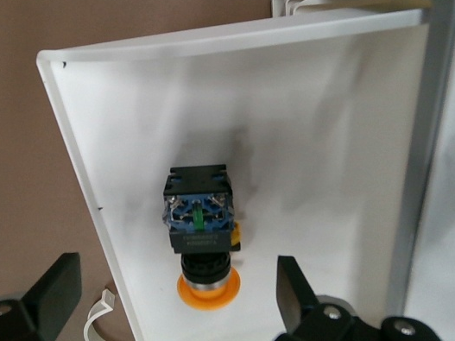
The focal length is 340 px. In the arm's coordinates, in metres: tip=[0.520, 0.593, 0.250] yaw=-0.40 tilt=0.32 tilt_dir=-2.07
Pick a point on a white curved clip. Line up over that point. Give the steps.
White curved clip: pixel (104, 306)
Spot straight below the gripper: (184, 236)
Gap right in the image ≈ -0.153 m
Gap up in the image ≈ -0.336 m
Image right, in the arm's axes = (cos(yaw), sin(yaw)) = (cos(-0.40), sin(-0.40)) = (0.921, -0.389)
Image up, in the arm's axes = (-sin(yaw), cos(yaw)) = (0.389, 0.921)
Move = gap right × image right + gap up × image up = -0.153 × (0.921, -0.389) + (-0.336) × (0.389, 0.921) = (-0.272, -0.250) m
Target = tip + move = (0.520, 0.593) + (-0.272, -0.250) = (0.248, 0.343) m
Distance to move = √((-0.272)² + (-0.250)²) = 0.369 m
Lined up already (within 0.02 m)? 0.369 ≥ 0.02, so no
